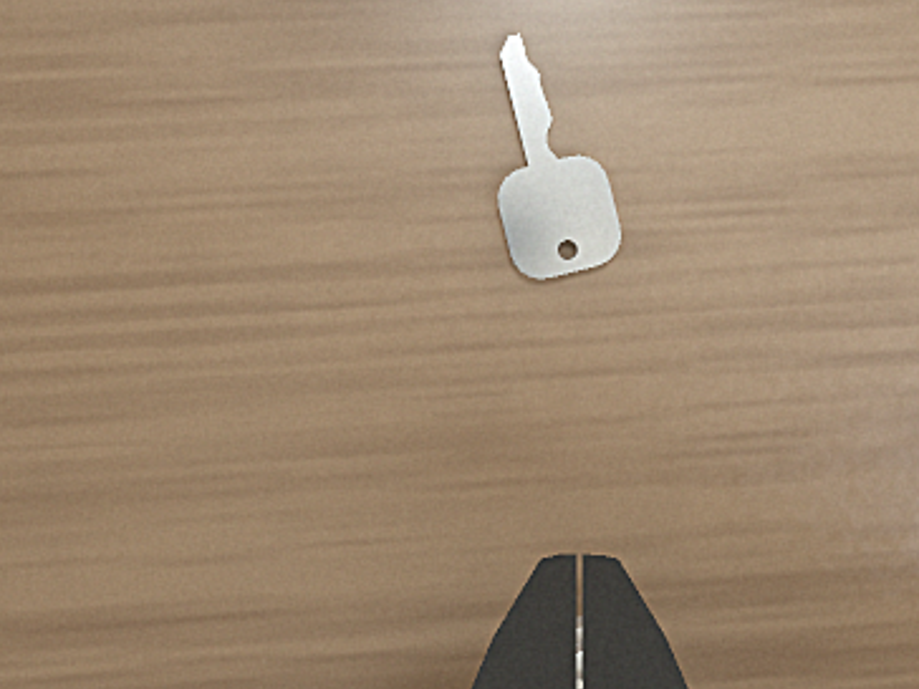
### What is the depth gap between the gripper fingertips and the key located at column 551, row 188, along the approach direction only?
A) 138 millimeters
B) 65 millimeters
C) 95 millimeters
C

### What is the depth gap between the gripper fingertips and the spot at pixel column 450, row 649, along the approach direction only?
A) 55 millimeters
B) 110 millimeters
A

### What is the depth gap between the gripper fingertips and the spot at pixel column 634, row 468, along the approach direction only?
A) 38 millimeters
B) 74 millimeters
B

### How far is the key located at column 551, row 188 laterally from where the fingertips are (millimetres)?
6 millimeters to the left

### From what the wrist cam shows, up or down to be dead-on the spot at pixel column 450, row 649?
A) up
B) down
B

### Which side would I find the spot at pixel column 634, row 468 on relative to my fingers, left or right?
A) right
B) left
A

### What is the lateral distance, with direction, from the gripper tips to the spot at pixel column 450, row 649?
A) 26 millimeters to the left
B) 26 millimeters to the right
A

